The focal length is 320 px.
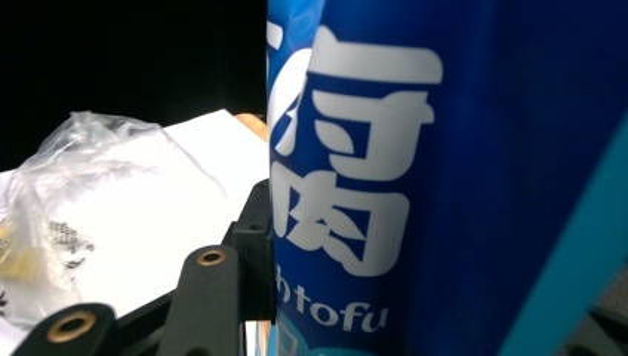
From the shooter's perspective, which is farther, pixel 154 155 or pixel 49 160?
pixel 154 155

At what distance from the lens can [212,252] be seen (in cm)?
7.8

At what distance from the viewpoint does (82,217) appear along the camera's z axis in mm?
426

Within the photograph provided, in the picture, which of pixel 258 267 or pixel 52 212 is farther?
pixel 52 212

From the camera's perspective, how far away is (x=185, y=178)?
0.416 metres

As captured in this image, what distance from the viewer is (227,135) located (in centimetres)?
63.3

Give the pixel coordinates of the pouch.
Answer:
(446, 178)

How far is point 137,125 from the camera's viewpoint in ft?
1.569

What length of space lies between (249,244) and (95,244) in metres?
0.414

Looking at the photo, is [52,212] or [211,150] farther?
[211,150]

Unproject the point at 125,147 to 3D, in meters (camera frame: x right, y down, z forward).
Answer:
(-0.288, -0.046, 0.490)

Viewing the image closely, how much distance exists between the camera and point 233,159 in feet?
1.892

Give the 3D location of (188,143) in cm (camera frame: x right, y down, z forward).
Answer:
(-23.2, -6.4, 59.8)

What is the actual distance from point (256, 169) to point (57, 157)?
10.86 inches

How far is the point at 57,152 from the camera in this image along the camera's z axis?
1.348 ft

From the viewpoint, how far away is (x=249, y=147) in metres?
0.609

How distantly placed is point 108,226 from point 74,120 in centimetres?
16.0

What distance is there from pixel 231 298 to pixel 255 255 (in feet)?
0.059
